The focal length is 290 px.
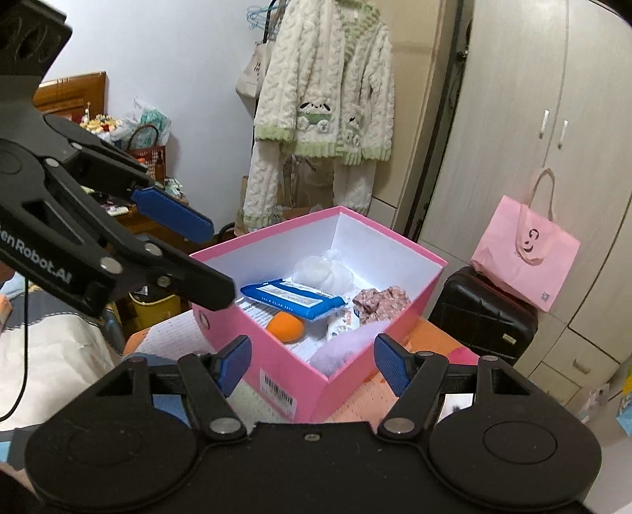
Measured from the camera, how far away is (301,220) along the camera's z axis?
42.9cm

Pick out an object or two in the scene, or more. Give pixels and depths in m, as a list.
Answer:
- orange ball (284,326): 0.352 m
- blue wipes pack (292,296): 0.375 m

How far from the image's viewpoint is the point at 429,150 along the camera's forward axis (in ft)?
2.46

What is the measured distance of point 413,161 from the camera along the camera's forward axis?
1.12 metres

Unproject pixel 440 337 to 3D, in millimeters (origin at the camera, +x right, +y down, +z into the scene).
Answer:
(203, 99, 426)

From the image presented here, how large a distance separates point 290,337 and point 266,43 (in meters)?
1.34

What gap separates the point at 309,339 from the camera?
0.38 m

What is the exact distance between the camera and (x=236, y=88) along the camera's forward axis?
1224 millimetres

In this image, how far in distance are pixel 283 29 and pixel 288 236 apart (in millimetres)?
787

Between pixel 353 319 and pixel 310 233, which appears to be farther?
pixel 310 233

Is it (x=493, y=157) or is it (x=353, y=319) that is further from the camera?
(x=493, y=157)

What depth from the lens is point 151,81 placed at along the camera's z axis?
950mm

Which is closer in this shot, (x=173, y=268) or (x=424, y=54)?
(x=173, y=268)

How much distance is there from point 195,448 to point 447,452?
4.8cm

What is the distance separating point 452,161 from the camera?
2.967 ft

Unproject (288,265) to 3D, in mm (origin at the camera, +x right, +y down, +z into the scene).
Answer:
(-35, -15, 458)

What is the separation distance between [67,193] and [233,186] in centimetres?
158.9

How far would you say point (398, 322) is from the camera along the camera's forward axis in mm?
294
